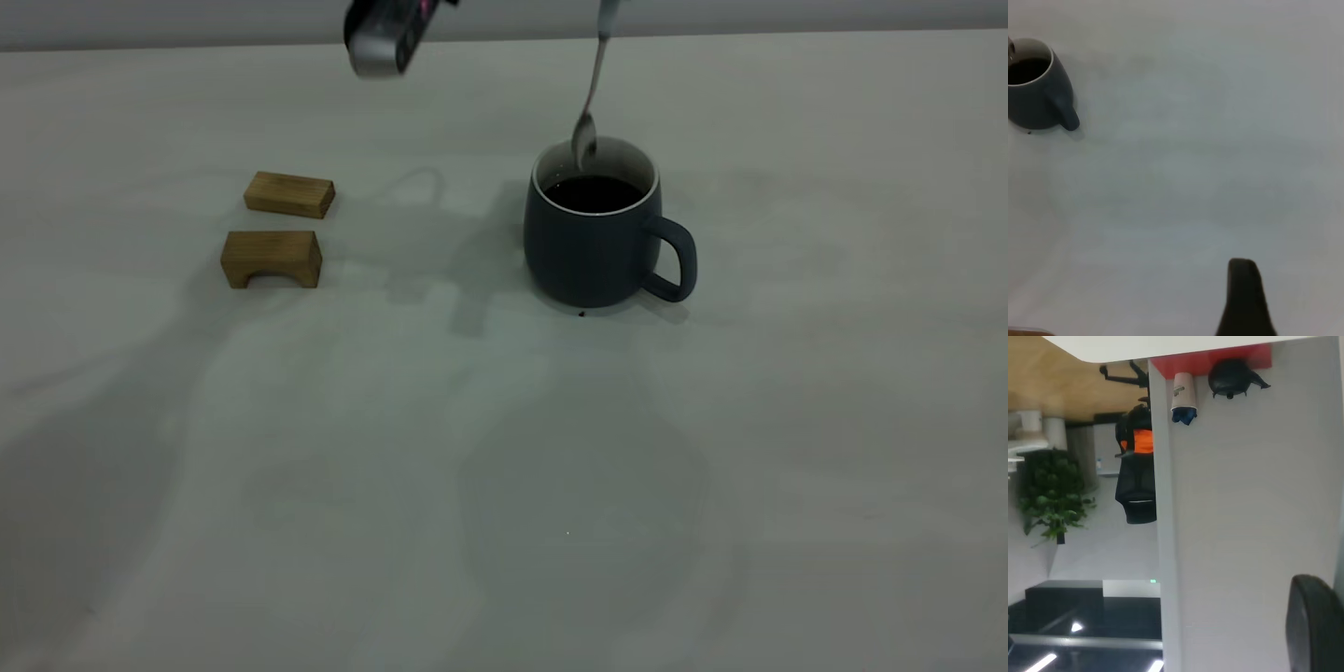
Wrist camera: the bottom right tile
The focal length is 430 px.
Q1. What is the distance between the camera and the plant located at (1053,501)?
A1. Around 516cm.

Q2. Find the distance between the spot at (1256,627) and the camera.
A2. Looks like 162cm.

Q3. What's the camera depth reading for the spot at (1195,556)?
A3. Estimated at 165cm.

Q4. Which is nearer in depth, the spot at (1051,549) or the spot at (1076,401)?
A4. Should be the spot at (1076,401).

Q5. Please report the distance between the lens and the spot at (1165,398).
A5. 161cm, roughly.

Q6. The spot at (1176,561) — depth?
A6. Around 168cm.

